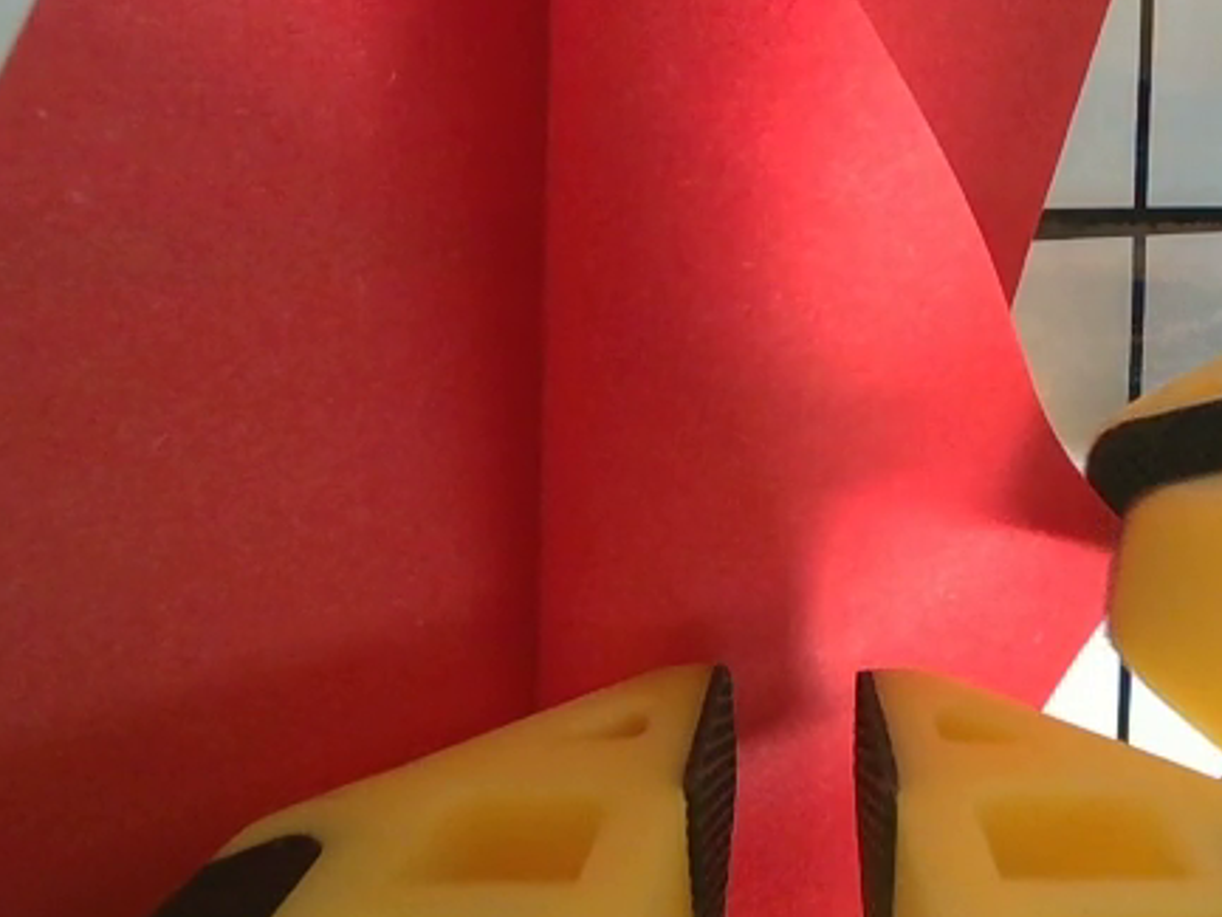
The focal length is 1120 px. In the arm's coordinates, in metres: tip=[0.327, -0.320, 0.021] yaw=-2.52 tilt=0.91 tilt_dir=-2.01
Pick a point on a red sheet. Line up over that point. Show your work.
Red sheet: at (241, 444)
Going straight down, the gripper lands at: (769, 707)
Error right in the picture ≈ -0.040 m
Error up in the picture ≈ 0.027 m
Picture right, in the arm's axes = (cos(yaw), sin(yaw)) = (cos(-2.52), sin(-2.52)) = (-0.813, -0.582)
Picture up, in the arm's axes = (-sin(yaw), cos(yaw)) = (0.582, -0.813)
Move = error right × picture right + error up × picture up = -0.040 × (-0.813, -0.582) + 0.027 × (0.582, -0.813) = (0.048, 0.001) m
Target = tip + move = (0.327, -0.320) + (0.048, 0.001) = (0.375, -0.319) m
Distance to move = √(0.048² + 0.001²) = 0.048 m
Lined up to begin with (within 0.02 m)? 0.048 ≥ 0.02, so no
